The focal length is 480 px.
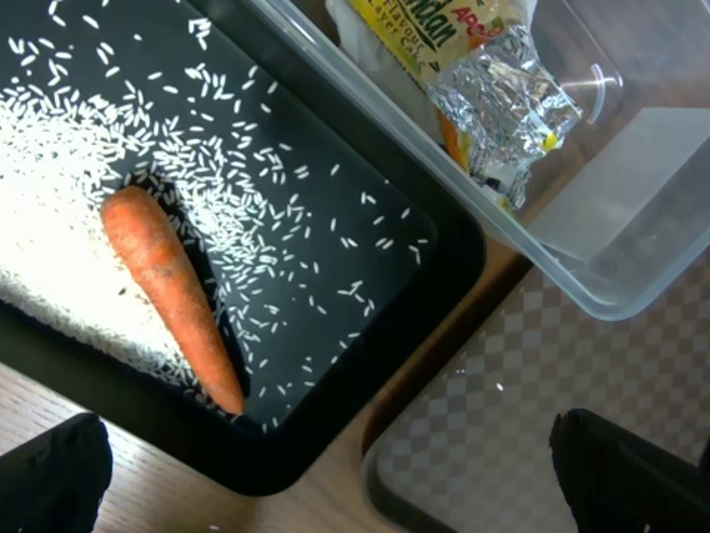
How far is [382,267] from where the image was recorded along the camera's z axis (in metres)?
0.27

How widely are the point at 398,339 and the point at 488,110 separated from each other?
0.420 ft

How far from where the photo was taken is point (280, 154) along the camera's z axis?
24.3 cm

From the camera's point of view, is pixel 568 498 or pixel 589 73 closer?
pixel 568 498

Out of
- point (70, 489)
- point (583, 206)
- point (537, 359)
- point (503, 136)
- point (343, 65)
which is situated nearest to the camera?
point (70, 489)

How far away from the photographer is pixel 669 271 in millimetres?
191

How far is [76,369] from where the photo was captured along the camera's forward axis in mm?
238

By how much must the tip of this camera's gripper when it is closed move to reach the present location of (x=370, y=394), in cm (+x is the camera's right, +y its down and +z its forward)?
(1.5, 3.6, 16.9)

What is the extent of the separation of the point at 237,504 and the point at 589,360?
247mm

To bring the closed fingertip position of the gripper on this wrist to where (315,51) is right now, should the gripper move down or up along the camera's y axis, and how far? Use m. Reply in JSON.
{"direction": "up", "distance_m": 0.102}

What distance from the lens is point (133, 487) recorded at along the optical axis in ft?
0.93

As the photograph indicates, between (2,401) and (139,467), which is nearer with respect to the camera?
(2,401)

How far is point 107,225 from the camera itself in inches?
8.42

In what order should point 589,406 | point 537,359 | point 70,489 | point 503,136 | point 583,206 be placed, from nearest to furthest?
point 70,489 < point 503,136 < point 583,206 < point 537,359 < point 589,406

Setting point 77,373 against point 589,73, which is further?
point 589,73

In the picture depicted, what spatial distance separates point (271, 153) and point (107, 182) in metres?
0.08

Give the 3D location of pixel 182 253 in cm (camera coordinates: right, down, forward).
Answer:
(-8.4, -0.6, 22.9)

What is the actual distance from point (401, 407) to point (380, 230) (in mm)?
117

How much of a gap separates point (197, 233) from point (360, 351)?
0.374 ft

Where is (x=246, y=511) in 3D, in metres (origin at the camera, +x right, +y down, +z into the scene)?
(-0.071, 0.159, 0.306)

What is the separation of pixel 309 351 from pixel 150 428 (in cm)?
9.5

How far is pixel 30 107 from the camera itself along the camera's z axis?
212mm

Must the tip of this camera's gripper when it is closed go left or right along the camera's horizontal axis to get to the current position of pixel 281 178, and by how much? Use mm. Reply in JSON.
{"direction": "left", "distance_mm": 31}

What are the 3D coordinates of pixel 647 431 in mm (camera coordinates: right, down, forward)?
(207, 117, 351)

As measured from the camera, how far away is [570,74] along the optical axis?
0.26m

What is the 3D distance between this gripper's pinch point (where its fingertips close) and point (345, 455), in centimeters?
23.1

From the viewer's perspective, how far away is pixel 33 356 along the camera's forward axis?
22.5 centimetres
